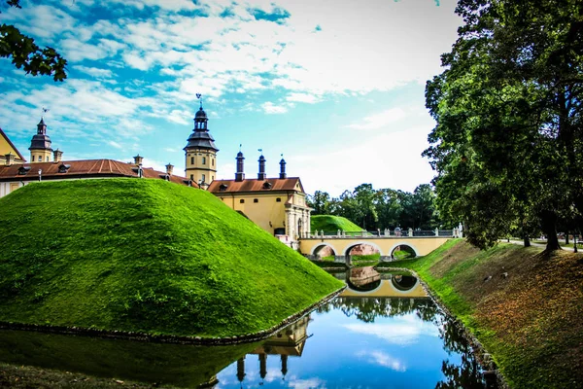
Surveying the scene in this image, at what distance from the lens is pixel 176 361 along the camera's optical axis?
1705 centimetres

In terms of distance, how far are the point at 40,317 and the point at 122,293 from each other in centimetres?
405

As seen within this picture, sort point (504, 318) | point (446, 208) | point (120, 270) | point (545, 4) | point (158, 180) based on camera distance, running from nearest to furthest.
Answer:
point (545, 4) → point (504, 318) → point (120, 270) → point (446, 208) → point (158, 180)

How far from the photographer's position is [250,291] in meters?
25.2

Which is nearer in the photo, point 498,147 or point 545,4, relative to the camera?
point 545,4

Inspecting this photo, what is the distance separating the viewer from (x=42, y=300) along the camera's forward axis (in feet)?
78.6

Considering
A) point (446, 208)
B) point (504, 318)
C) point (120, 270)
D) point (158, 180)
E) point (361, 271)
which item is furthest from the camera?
point (361, 271)

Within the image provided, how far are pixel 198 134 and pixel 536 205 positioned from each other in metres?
60.9

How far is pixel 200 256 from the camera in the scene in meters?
27.1

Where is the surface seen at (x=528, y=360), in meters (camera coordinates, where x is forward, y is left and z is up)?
(13.41, -6.98, -4.89)

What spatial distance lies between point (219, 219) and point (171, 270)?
12495 mm

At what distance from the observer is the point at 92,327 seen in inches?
830

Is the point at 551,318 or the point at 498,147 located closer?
the point at 498,147

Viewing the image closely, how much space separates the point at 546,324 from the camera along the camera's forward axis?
14844mm

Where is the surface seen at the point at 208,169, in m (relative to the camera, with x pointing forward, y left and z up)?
(74.06, 13.55, 4.04)

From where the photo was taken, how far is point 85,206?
34250 millimetres

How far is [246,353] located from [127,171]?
147 feet

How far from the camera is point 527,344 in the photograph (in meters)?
14.4

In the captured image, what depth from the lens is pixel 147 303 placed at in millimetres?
22031

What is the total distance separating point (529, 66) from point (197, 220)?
25.4m

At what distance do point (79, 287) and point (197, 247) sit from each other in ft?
22.9

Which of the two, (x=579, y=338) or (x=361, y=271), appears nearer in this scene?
(x=579, y=338)

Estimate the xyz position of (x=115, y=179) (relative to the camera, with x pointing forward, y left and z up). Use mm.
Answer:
(38969, 15133, 1292)
